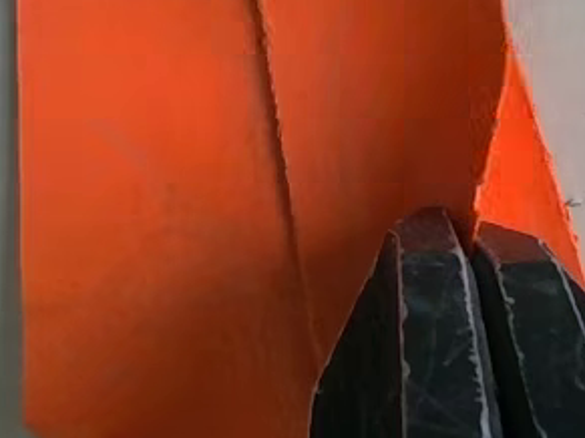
what depth is the point at (465, 394) at
Give it in cm. No need to be exact. Just the number.
Answer:
6
Need depth of the point at (121, 310) from the camera. Give it in cm. No need to be exact. Just the number.
Answer:
10
Is the point at (177, 232) more distant from the camera than 21 cm?
Answer:
no
depth of the point at (481, 201)
Give it in cm. No need to be exact. Just the number.
Answer:
11
Tell me how far into the scene the point at (519, 27) sits, measured from the camera. Give it in cm. No need to be exact. Just the number.
Answer:
12
How much distance separates the camera from the point at (358, 77), in cm? No need to be exact. Just the number.
Answer:
12
distance camera the point at (242, 286)
Give it in cm. No need to be exact. Just the number.
Answer:
10
